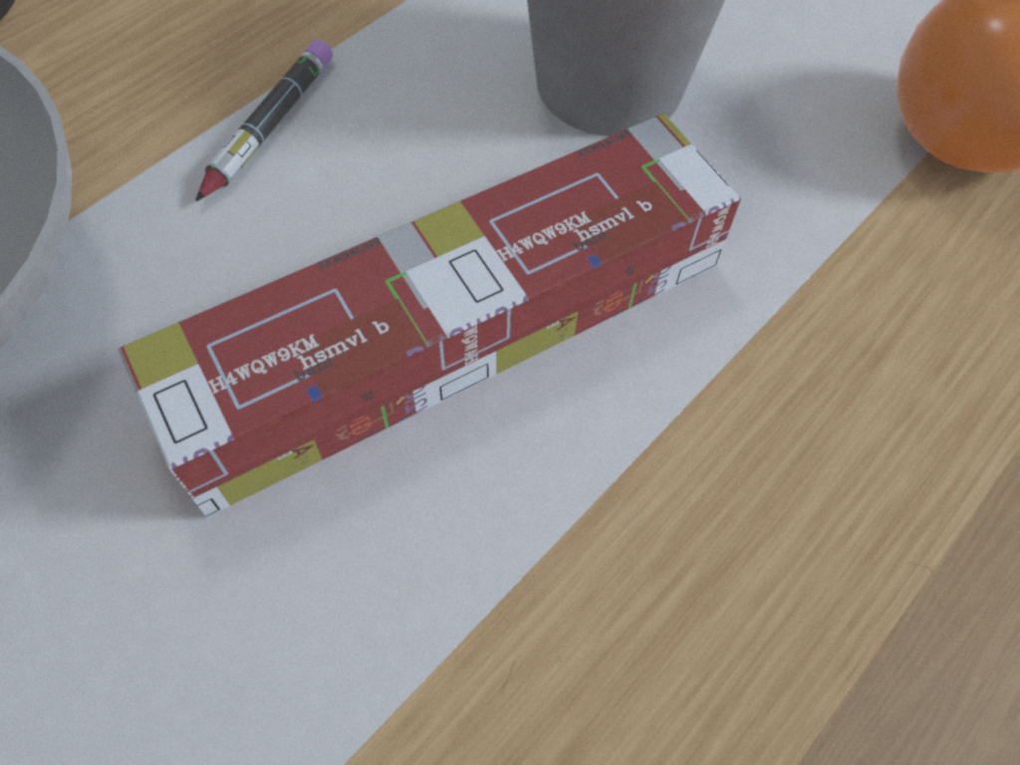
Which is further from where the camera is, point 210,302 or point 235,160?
point 235,160

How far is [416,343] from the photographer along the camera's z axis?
0.271m

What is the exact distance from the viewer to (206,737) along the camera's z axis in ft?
0.829

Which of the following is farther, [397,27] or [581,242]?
[397,27]

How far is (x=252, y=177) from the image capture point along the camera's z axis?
35.3 centimetres

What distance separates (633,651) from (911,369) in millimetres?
145

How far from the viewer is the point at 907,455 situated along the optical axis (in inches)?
11.81

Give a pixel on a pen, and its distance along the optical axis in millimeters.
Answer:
(265, 119), 356 millimeters

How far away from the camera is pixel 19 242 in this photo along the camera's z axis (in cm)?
32.4

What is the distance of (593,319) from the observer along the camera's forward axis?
316 mm

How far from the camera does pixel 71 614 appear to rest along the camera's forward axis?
0.269 m

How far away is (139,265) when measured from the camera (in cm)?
33.2

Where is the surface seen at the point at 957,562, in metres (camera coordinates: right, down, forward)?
(0.627, 0.252, 1.245)

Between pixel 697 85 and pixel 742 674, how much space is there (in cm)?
24.6

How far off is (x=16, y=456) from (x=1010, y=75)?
36.2 cm

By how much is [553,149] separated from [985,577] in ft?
3.752

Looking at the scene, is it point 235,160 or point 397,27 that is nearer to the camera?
point 235,160

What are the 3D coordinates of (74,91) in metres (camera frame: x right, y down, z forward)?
(-0.184, -0.123, 0.375)
